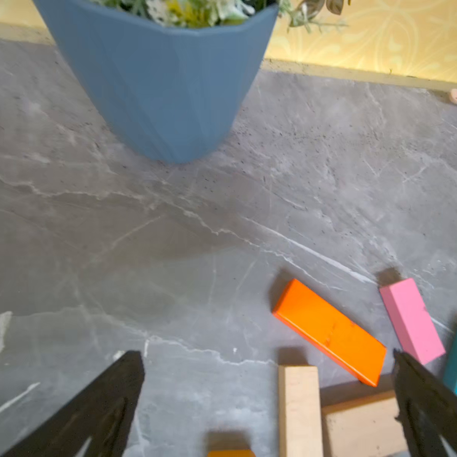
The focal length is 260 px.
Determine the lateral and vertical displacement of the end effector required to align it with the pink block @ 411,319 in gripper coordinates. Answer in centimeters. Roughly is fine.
13 centimeters to the right; 8 centimeters down
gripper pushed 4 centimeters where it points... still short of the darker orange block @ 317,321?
yep
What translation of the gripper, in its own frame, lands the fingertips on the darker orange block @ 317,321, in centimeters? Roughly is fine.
4 centimeters to the right; 6 centimeters down; 8 centimeters forward
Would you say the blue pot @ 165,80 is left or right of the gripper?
left
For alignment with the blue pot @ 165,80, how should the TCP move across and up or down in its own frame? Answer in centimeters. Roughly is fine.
5 centimeters to the left; 9 centimeters up
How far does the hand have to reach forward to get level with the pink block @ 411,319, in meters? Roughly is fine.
roughly 0.09 meters
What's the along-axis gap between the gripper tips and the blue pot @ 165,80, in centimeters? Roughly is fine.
roughly 8 centimeters
